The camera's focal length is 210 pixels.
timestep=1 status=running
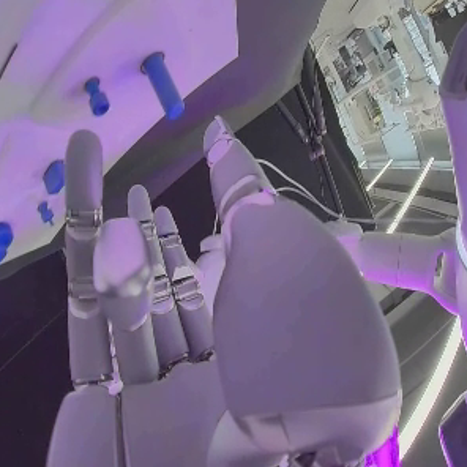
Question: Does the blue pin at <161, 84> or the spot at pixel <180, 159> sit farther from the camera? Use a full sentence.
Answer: Between the blue pin at <161, 84> and the spot at pixel <180, 159>, the more distant from the lens is the spot at pixel <180, 159>.

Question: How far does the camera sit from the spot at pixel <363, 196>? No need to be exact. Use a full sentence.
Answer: In camera coordinates, the spot at pixel <363, 196> has a depth of 1440 millimeters.

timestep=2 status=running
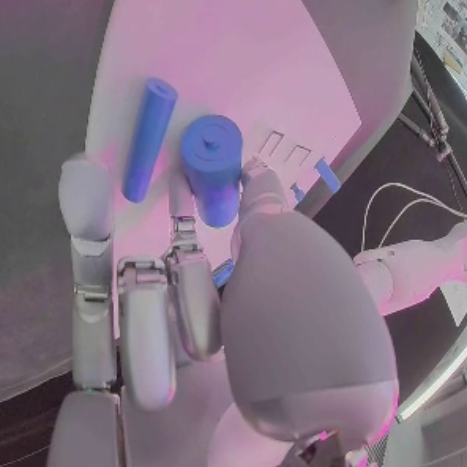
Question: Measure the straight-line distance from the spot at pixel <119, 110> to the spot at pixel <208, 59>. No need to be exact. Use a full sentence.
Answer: From the spot at pixel <119, 110> to the spot at pixel <208, 59> it is 45 millimeters.

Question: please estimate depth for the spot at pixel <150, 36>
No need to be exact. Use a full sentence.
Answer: The spot at pixel <150, 36> sits 64 millimeters from the camera.

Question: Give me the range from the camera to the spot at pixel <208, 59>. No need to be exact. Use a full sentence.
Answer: The range from the camera to the spot at pixel <208, 59> is 87 millimeters.

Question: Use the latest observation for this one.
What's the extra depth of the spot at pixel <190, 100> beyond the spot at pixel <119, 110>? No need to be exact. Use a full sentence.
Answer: The range offset of the spot at pixel <190, 100> beyond the spot at pixel <119, 110> is 20 millimeters.

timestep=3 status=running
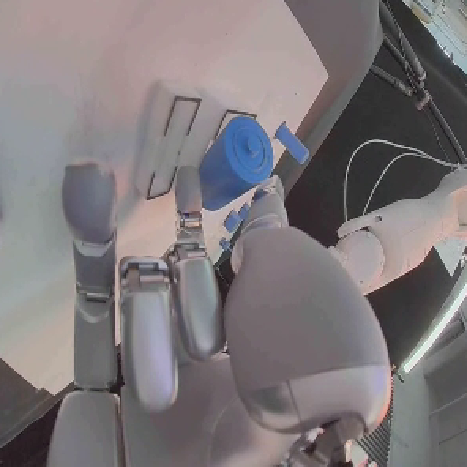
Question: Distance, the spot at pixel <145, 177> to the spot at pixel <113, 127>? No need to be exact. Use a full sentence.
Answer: The actual distance between the spot at pixel <145, 177> and the spot at pixel <113, 127> is close to 33 millimeters.

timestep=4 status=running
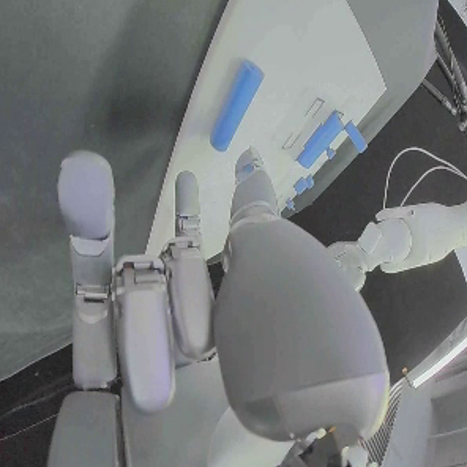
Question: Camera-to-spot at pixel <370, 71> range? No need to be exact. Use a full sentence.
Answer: Measured from the camera, the spot at pixel <370, 71> is 210 millimeters away.

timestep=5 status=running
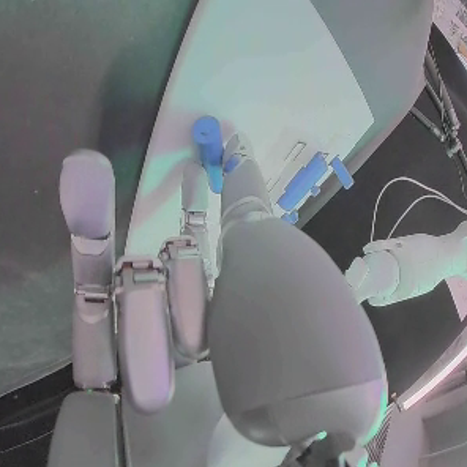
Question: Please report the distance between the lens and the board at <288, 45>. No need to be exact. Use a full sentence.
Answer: Judging by eye, the board at <288, 45> is 94 millimeters from the camera.

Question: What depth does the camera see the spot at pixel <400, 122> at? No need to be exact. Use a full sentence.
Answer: The spot at pixel <400, 122> sits 584 millimeters from the camera.

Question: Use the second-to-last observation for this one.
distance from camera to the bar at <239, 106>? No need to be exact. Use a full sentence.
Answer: From the lens, the bar at <239, 106> is about 115 millimeters away.

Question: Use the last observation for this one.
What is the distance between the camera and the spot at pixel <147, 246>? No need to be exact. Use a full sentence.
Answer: The spot at pixel <147, 246> has a depth from the camera of 166 millimeters.

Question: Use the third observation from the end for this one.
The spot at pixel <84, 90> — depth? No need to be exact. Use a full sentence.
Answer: The spot at pixel <84, 90> is at a depth of 62 millimeters.

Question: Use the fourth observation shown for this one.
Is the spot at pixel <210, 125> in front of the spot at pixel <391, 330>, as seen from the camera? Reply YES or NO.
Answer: YES

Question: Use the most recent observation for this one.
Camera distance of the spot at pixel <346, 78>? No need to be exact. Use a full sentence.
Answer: The camera sees the spot at pixel <346, 78> at a depth of 153 millimeters.

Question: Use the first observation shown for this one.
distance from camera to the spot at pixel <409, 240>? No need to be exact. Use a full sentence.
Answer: The range from the camera to the spot at pixel <409, 240> is 334 millimeters.

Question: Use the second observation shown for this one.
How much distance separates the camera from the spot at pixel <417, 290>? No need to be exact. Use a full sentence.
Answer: The spot at pixel <417, 290> appears at a camera distance of 324 millimeters.

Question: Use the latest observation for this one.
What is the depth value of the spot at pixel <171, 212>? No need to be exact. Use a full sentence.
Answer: The spot at pixel <171, 212> is at a depth of 150 millimeters.

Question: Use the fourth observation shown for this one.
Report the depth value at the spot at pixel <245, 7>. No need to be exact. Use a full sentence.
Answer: Along the camera's viewing axis, the spot at pixel <245, 7> is 80 millimeters out.

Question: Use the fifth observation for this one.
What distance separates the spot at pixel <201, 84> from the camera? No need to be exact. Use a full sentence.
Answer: The z-distance from the camera to the spot at pixel <201, 84> is 85 millimeters.

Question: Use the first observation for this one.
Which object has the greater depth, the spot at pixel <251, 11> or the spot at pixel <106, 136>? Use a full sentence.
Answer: Of the spot at pixel <251, 11> and the spot at pixel <106, 136>, the camera is farther from the spot at pixel <106, 136>.

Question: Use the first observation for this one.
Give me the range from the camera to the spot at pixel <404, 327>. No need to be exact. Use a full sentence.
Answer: The depth at the spot at pixel <404, 327> is 2602 millimeters.

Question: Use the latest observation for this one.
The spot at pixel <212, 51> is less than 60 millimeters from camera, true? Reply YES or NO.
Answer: NO

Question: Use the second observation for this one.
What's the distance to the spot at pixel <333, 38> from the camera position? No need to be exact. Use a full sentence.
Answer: The spot at pixel <333, 38> appears at a camera distance of 125 millimeters.

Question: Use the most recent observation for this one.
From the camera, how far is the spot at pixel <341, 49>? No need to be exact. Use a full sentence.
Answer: The spot at pixel <341, 49> has a depth from the camera of 122 millimeters.

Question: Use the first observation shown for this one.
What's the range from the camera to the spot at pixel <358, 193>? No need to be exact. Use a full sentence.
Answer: In camera coordinates, the spot at pixel <358, 193> has a depth of 1424 millimeters.

